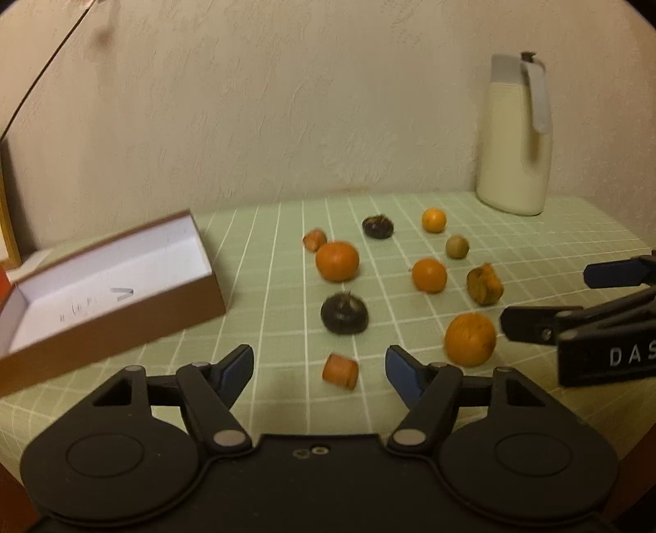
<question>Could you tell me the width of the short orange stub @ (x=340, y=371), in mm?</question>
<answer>25mm</answer>
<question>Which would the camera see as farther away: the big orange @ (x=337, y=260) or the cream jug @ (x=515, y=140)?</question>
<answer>The cream jug</answer>
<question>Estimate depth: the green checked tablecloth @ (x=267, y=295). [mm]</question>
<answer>299mm</answer>
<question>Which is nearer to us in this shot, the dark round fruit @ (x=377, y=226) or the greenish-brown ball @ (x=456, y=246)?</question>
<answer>The greenish-brown ball</answer>
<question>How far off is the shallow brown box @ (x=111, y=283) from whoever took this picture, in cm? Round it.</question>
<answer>34cm</answer>
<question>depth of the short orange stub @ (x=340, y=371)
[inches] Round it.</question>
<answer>8in</answer>
